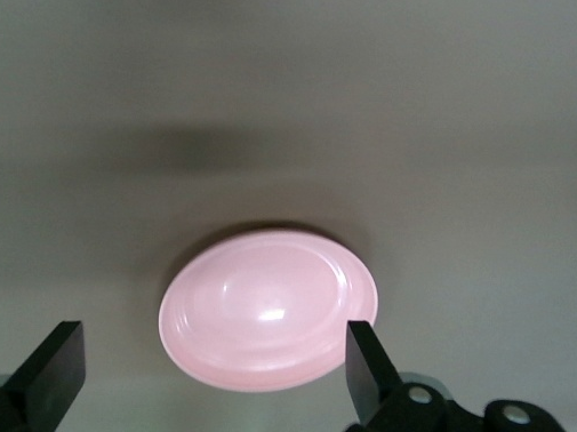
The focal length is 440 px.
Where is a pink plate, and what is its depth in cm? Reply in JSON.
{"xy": [255, 314], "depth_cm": 42.3}
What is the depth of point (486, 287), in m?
0.444
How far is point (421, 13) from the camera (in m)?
0.306
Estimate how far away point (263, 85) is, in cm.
31.9
